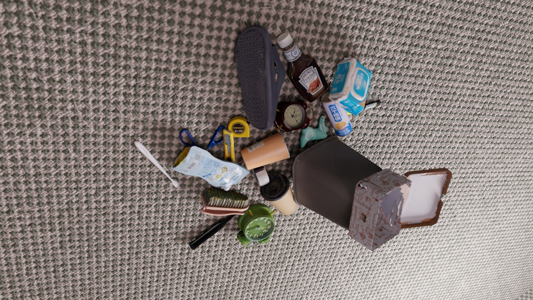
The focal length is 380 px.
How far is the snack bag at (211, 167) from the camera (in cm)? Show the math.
Edges: (179, 155), (241, 180)
Physical size across the view ≈ 18.3 cm
Size in pixels = √((241 - 179)² + (180 - 155)²) = 67 px
Distance from the camera = focal length · physical size / size in pixels = 380 · 18.3 / 67 = 103.8 cm
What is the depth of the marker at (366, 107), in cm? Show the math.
Edges: (346, 114), (381, 102)
Physical size across the view ≈ 10.8 cm
Size in pixels = √((381 - 346)² + (114 - 102)²) = 37 px
Distance from the camera = focal length · physical size / size in pixels = 380 · 10.8 / 37 = 110.9 cm
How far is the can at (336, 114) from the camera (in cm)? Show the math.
Edges: (327, 92), (347, 134)
Physical size across the view ≈ 13.4 cm
Size in pixels = √((347 - 327)² + (134 - 92)²) = 47 px
Distance from the camera = focal length · physical size / size in pixels = 380 · 13.4 / 47 = 108.3 cm
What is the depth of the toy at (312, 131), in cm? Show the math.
Edges: (300, 138), (327, 127)
Physical size across the view ≈ 8.6 cm
Size in pixels = √((327 - 300)² + (138 - 127)²) = 29 px
Distance from the camera = focal length · physical size / size in pixels = 380 · 8.6 / 29 = 112.7 cm
